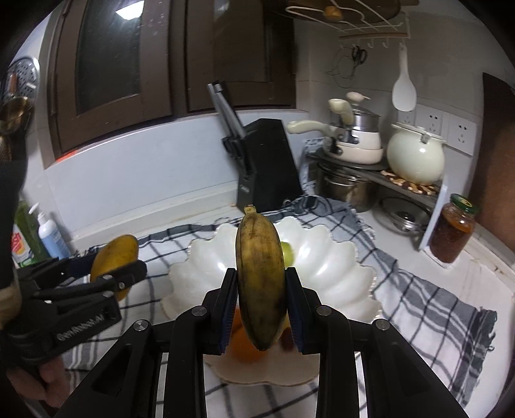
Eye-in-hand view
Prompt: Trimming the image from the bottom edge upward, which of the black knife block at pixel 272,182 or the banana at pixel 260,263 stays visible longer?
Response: the black knife block

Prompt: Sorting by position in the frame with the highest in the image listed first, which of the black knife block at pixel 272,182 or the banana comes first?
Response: the black knife block

